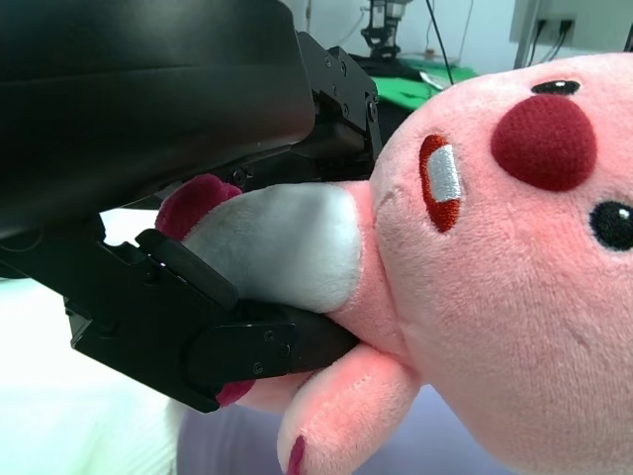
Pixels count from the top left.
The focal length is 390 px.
1. Find the distance between the surface at column 507, row 310 and the camera. (Unit: centimetres) Round it.
8
2. Estimate how far from the lens the surface at column 221, row 354 is. (Unit: centimetres) Round it.
9
3. Compute the norm of the vector from the surface at column 507, row 310 to the surface at column 33, row 356. (Unit: centimetres) Round it.
28
